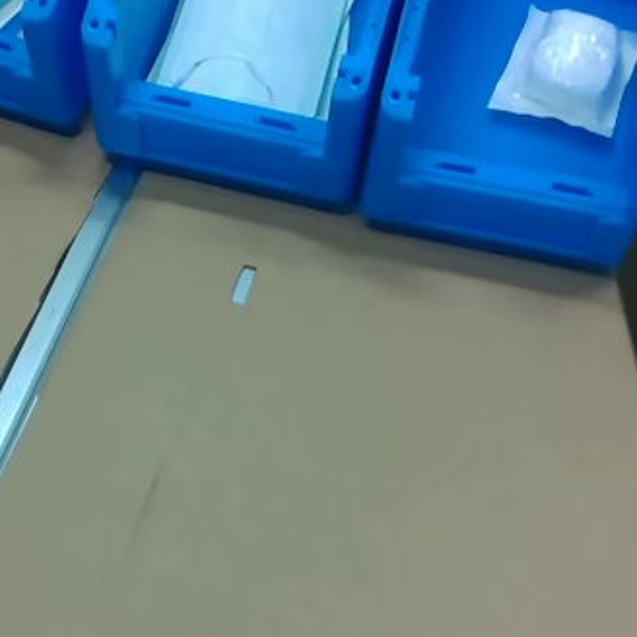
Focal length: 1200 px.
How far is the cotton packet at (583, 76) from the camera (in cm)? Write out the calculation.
Real size ≈ 6.7 cm
Edges: (514, 53), (624, 90)
Size in pixels = sqrt((624 - 514)^2 + (90 - 53)^2) = 116 px
Depth = focal length * real size / size in pixels = 1200 * 6.7 / 116 = 69.3 cm
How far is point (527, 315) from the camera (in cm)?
64.9
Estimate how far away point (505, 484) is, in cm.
59.0
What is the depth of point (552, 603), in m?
0.55
